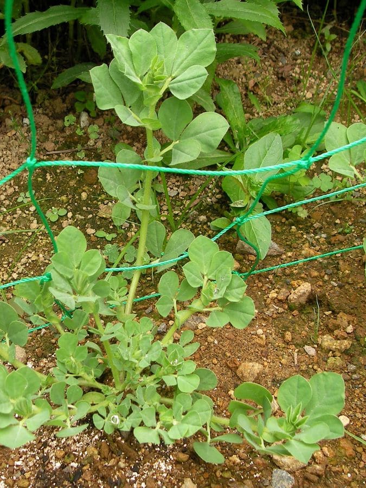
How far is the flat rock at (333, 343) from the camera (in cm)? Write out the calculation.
Edges: (319, 340), (350, 346)
Physical size ≈ 3.3 cm
Size in pixels = √((350 − 319)² + (346 − 340)²) = 32 px
Focal length ≈ 620 px
Depth = focal length × physical size / size in pixels = 620 × 3.3 / 32 = 63.9 cm
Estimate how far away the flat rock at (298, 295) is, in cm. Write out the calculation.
Edges: (288, 303), (311, 285)
Physical size ≈ 3.2 cm
Size in pixels = √((311 − 288)² + (303 − 285)²) = 29 px
Depth = focal length × physical size / size in pixels = 620 × 3.2 / 29 = 68.4 cm
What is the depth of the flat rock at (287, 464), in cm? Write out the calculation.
Edges: (272, 456), (302, 468)
Physical size ≈ 3.0 cm
Size in pixels = √((302 − 272)² + (468 − 456)²) = 32 px
Depth = focal length × physical size / size in pixels = 620 × 3.0 / 32 = 58.1 cm
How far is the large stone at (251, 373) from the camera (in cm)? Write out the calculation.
Edges: (236, 371), (262, 371)
Physical size ≈ 2.6 cm
Size in pixels = 262 − 236 = 26 px
Depth = focal length × physical size / size in pixels = 620 × 2.6 / 26 = 62.0 cm
